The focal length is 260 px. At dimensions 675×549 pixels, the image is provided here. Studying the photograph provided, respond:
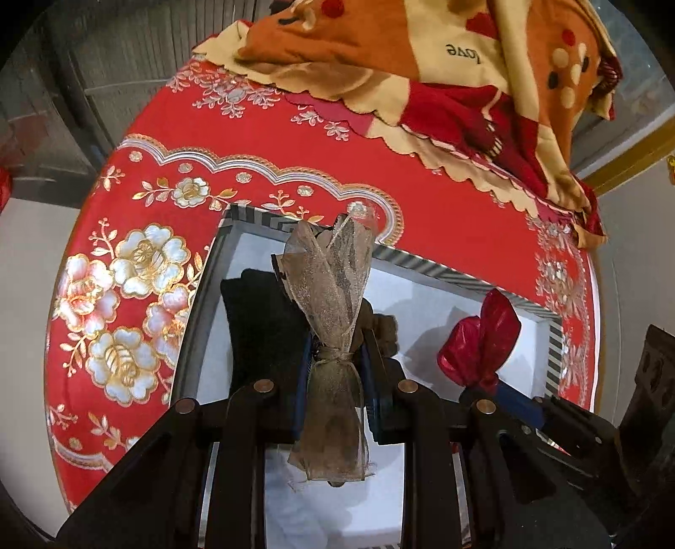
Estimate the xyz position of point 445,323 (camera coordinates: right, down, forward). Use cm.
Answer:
(9.0, 3.9, 19.5)

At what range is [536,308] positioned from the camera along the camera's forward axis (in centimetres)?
19.4

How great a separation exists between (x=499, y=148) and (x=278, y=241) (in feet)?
0.983

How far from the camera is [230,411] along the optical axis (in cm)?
6.3

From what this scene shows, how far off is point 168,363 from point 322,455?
11.7 centimetres

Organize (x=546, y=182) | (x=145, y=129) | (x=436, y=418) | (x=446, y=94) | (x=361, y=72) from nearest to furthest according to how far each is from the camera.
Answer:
(x=436, y=418) → (x=145, y=129) → (x=361, y=72) → (x=446, y=94) → (x=546, y=182)

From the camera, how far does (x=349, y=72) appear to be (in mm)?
217

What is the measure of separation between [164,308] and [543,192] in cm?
49.1

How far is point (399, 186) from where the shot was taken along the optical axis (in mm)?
222

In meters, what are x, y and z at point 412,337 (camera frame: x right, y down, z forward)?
(0.059, 0.046, 0.184)

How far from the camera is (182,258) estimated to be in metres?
0.157

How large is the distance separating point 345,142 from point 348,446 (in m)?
0.232

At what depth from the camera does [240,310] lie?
136mm

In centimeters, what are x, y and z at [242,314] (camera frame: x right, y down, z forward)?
(-5.0, 2.1, 13.5)

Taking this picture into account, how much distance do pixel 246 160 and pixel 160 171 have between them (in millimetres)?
75

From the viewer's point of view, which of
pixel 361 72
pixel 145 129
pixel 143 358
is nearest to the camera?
pixel 143 358

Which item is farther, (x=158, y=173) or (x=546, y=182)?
(x=546, y=182)

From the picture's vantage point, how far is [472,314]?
0.205 metres

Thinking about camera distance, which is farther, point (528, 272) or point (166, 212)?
point (528, 272)

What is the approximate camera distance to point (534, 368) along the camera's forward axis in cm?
21.5

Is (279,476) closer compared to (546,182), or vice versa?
(279,476)

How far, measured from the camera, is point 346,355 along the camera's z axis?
0.104 meters

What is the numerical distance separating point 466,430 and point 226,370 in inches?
5.44
